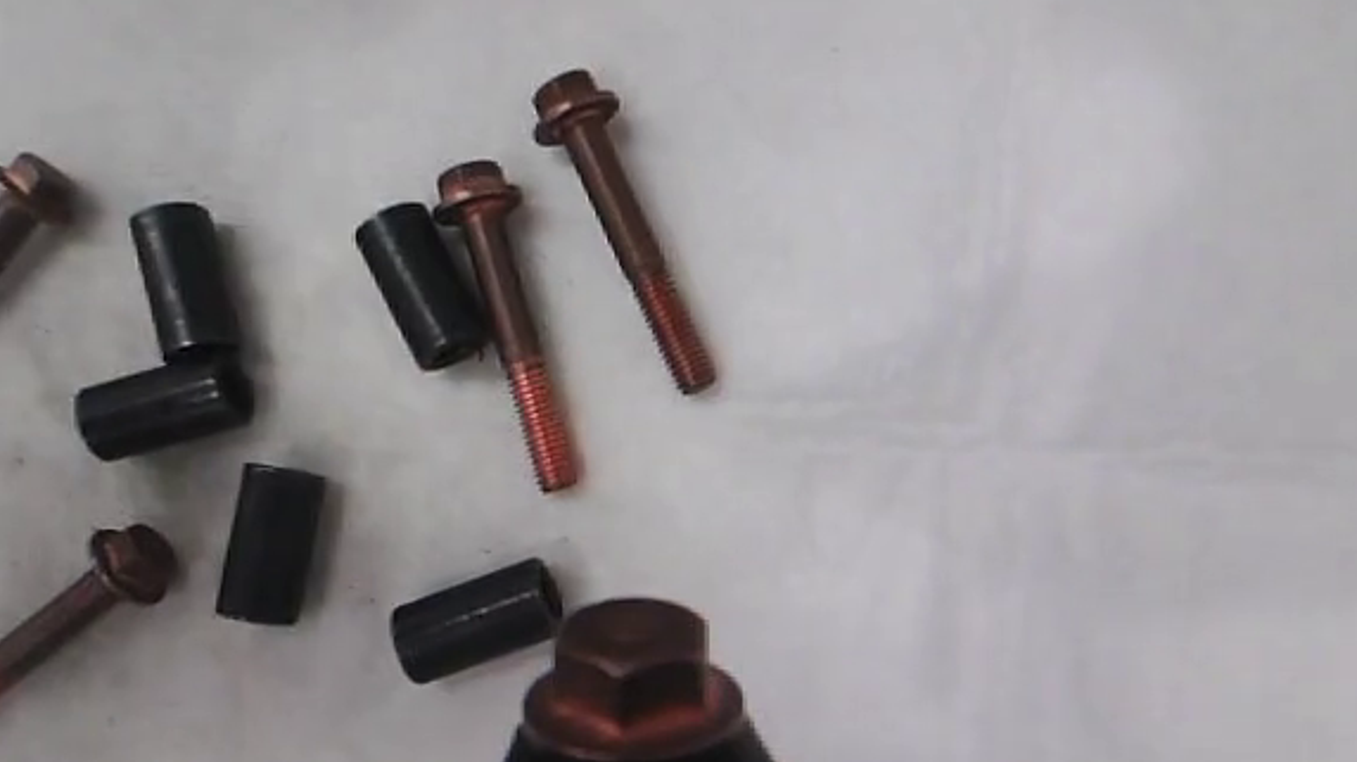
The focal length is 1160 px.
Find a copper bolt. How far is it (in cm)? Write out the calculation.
Pixel: (480, 202)
Endpoints: (462, 164), (573, 452)
Size in the image = sqrt((573 - 462)^2 + (452 - 164)^2) = 309 px
Actual size ≈ 6.7 cm
Distance from the camera = focal length * actual size / size in the image = 1160 * 6.7 / 309 = 25.2 cm
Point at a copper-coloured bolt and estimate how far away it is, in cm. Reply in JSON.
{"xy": [131, 559], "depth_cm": 26.0}
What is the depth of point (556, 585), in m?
0.26
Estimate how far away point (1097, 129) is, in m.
0.25
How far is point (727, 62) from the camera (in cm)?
26.2
